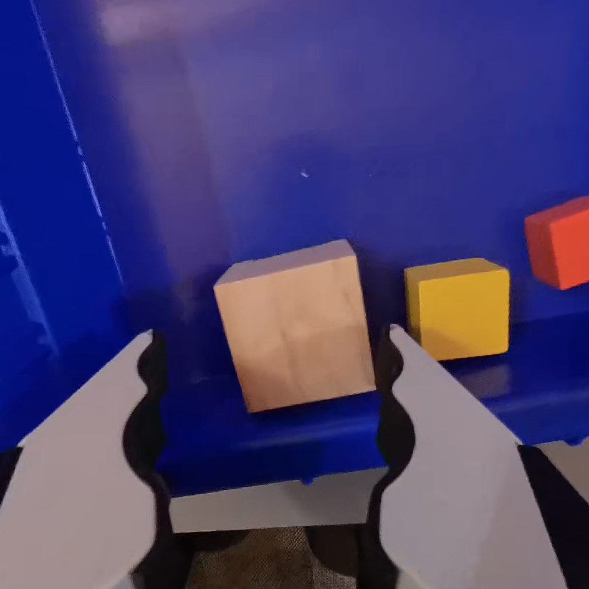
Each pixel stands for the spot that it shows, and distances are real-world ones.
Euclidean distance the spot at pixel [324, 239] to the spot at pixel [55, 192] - 8.3 cm.
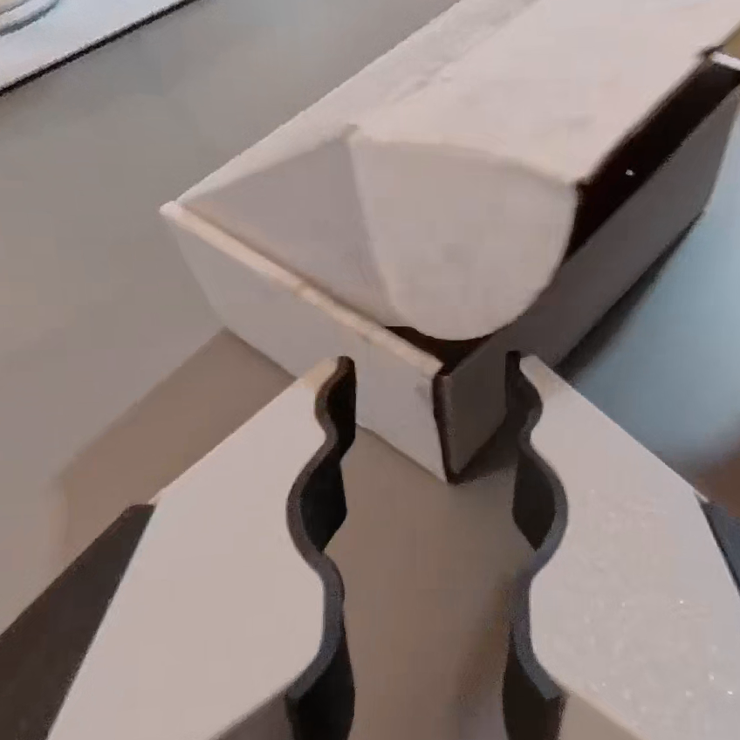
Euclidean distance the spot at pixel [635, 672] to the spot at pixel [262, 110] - 31.6 cm.
